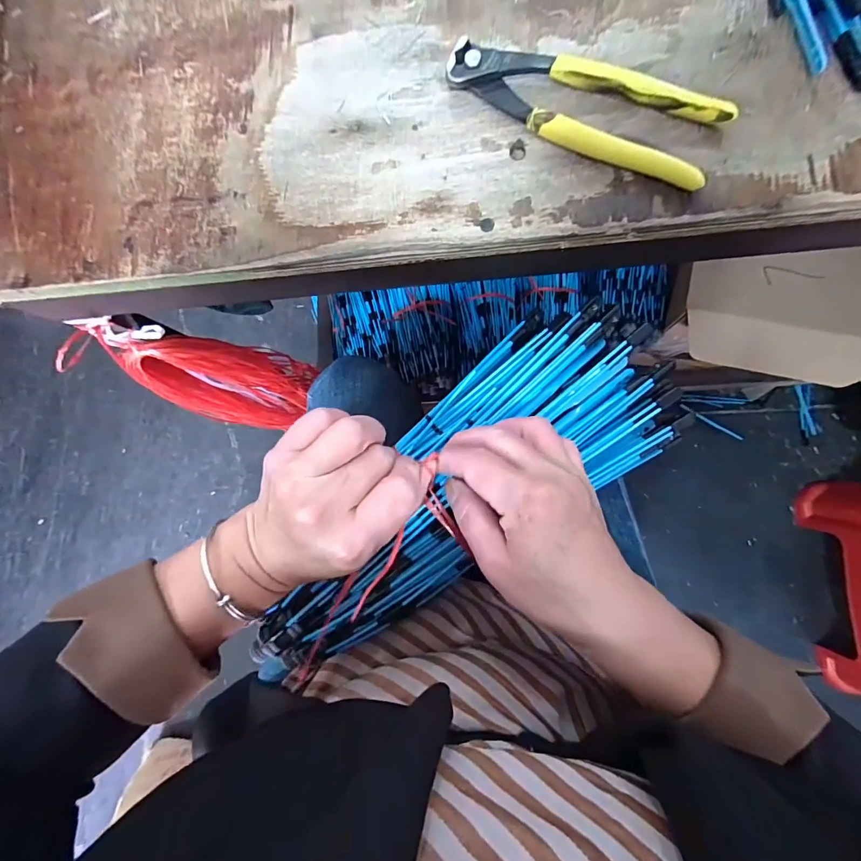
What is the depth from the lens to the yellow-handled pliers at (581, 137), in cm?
24.9
